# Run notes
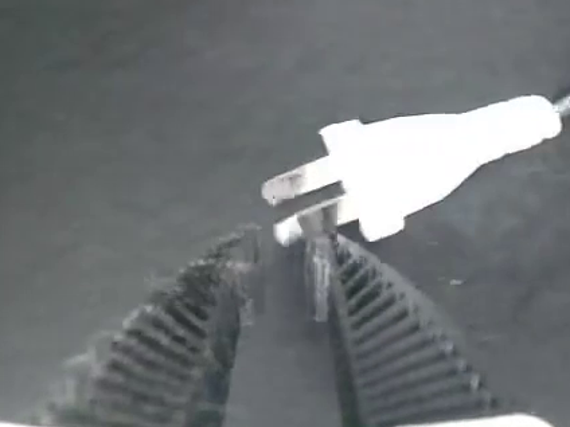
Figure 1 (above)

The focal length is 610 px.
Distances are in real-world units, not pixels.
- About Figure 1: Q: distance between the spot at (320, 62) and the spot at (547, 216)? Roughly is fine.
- 2 inches
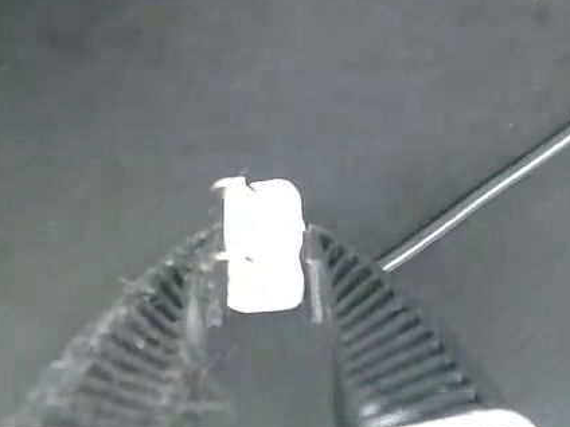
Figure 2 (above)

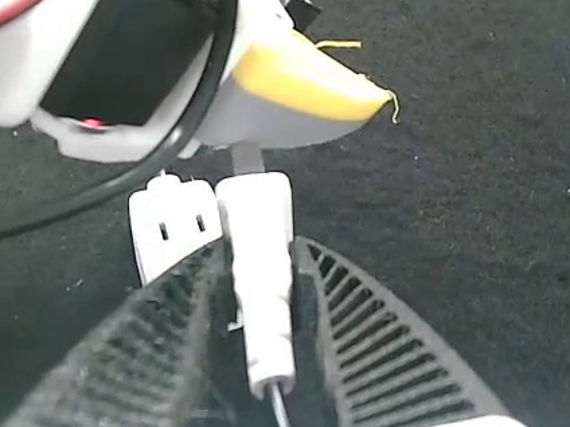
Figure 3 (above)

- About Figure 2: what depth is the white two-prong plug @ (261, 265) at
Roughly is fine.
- 5 inches
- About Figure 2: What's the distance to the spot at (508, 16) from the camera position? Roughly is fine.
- 6 inches
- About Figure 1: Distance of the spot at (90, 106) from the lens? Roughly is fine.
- 5 inches
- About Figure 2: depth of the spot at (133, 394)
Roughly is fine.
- 3 inches
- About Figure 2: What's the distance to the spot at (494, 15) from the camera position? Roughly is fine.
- 6 inches
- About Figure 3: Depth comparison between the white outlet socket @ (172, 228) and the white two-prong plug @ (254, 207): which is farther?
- The white outlet socket
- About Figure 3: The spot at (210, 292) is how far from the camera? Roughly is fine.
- 4 inches
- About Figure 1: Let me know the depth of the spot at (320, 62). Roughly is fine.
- 5 inches
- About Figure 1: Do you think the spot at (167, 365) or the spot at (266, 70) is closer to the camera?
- The spot at (167, 365)
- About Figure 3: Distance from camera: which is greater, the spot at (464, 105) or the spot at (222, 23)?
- The spot at (464, 105)
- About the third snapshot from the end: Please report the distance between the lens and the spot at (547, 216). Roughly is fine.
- 5 inches
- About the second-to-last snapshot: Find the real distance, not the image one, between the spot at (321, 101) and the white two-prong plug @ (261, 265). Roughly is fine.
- 2 inches
